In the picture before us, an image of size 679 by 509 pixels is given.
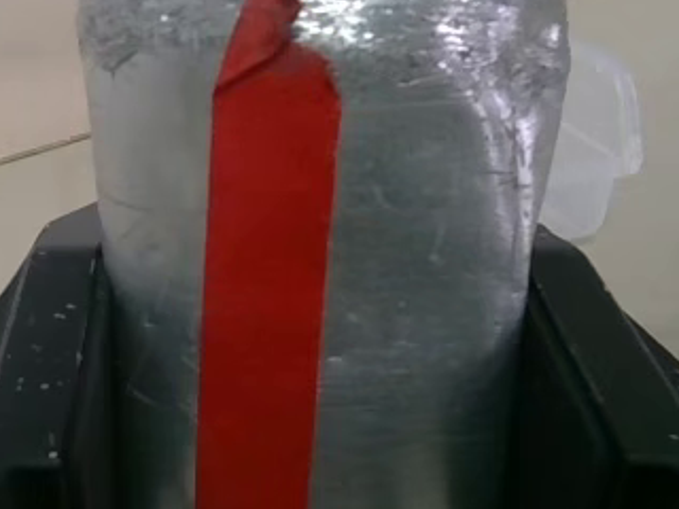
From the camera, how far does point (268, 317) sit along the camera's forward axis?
64 mm

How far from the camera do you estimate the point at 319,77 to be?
2.35 inches

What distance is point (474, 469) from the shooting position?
0.245 feet

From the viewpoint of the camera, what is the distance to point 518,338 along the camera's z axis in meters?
0.074

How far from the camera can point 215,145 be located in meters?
0.061

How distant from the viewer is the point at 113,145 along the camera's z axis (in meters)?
0.065

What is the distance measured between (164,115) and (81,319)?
0.057 feet

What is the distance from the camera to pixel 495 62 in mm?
64

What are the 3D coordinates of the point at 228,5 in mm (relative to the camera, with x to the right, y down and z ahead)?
(-8, -18, 60)

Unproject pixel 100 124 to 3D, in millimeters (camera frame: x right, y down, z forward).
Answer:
(-19, -11, 66)

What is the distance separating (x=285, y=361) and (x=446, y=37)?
27 millimetres

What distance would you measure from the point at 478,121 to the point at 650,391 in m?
0.024

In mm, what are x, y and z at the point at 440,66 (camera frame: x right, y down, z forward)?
(7, -14, 62)

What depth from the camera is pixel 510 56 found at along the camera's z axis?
2.53 inches

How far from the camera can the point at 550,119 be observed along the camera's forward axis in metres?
0.070

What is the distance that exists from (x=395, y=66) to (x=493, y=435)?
3.3cm

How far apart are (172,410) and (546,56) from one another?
0.041m
